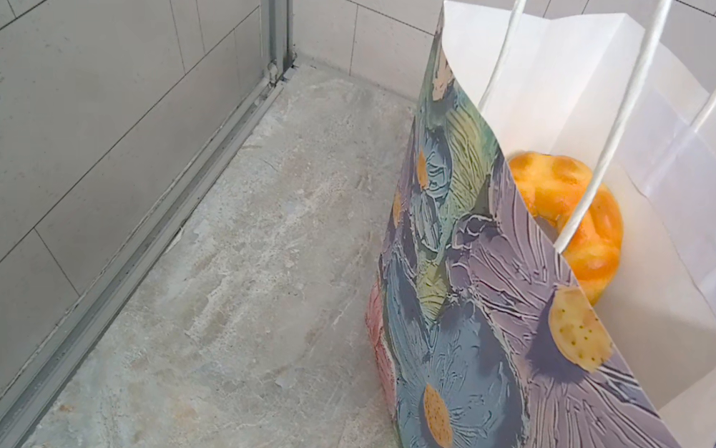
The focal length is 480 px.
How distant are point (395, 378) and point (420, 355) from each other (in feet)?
0.251

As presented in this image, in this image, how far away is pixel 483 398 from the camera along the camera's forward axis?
0.700ft

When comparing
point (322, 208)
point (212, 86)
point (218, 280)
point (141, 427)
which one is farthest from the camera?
point (212, 86)

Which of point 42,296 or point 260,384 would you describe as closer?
point 260,384

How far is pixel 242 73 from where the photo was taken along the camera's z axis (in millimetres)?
619

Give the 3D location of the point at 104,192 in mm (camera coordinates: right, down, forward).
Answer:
(-217, -21, 461)

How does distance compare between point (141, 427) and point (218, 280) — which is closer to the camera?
point (141, 427)

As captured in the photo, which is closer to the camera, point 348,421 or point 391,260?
point 391,260

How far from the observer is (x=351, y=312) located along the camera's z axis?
0.433 meters

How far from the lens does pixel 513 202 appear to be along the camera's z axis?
0.561ft

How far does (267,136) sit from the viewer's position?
22.21 inches

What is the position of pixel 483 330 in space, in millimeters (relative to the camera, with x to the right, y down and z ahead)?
(56, 45, 204)

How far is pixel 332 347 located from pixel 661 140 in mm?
284

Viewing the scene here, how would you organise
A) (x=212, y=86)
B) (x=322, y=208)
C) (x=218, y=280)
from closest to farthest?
(x=218, y=280), (x=322, y=208), (x=212, y=86)

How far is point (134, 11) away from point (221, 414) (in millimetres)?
314

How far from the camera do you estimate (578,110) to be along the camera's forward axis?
312mm

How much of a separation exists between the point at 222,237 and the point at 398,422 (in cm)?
23.1

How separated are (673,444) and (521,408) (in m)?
0.074

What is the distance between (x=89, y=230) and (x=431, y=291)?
1.104ft

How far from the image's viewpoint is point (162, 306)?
1.364ft

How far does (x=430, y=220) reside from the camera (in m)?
0.239

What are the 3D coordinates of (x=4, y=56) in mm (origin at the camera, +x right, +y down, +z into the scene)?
(-217, -94, 349)

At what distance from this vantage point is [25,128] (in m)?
0.374
